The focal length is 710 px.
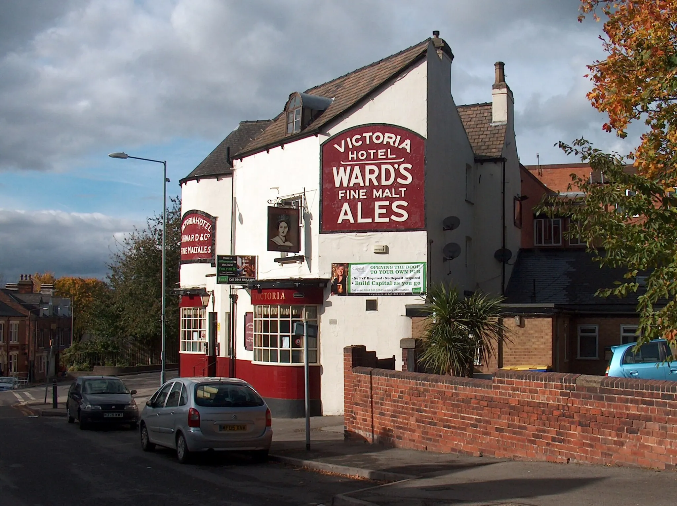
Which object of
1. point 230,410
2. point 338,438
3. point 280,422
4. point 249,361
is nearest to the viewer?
point 230,410

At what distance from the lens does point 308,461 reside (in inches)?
510

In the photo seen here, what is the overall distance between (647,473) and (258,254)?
51.6 feet

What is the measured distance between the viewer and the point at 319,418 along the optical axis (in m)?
20.1

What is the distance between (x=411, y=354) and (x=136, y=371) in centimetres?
3052

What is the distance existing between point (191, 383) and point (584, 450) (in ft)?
24.1

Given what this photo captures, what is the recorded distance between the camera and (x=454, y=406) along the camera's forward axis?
12875mm

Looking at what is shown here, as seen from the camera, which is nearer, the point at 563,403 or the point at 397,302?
the point at 563,403

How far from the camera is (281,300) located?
21.1m

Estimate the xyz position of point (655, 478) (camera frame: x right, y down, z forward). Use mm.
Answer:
(4102, 2914, 9234)

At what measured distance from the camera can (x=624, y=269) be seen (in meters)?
24.4

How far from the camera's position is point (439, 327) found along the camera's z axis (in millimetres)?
14094

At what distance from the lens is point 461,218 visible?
75.7 feet

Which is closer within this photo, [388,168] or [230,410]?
[230,410]

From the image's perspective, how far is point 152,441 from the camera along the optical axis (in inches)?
599

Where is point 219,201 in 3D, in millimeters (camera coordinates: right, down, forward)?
(-4600, -1990, 27531)

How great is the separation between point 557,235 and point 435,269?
1076 cm

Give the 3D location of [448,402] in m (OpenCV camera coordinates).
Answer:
(2.01, 2.71, 12.98)

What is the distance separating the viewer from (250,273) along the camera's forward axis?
2328cm

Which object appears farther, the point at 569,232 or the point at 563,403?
the point at 569,232

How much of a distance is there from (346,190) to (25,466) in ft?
36.5

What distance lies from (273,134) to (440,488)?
1689 cm

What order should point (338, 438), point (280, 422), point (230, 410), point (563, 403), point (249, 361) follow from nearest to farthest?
point (563, 403) < point (230, 410) < point (338, 438) < point (280, 422) < point (249, 361)
